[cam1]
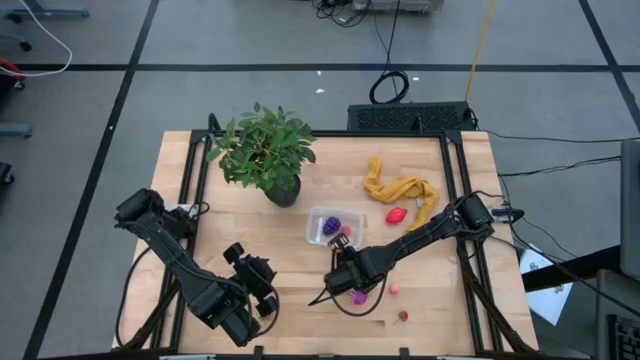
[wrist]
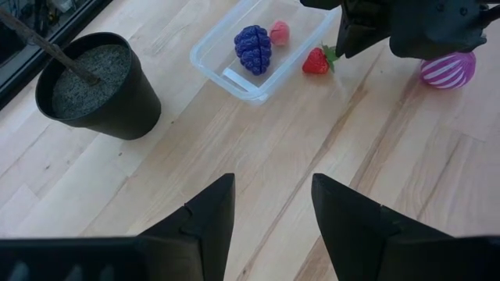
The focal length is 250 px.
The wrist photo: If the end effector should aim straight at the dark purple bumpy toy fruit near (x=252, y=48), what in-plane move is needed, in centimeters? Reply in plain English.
Jog 1.0 cm left and 5.8 cm up.
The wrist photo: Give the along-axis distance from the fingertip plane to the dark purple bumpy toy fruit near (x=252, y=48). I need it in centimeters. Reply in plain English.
I'd say 24.4 cm.
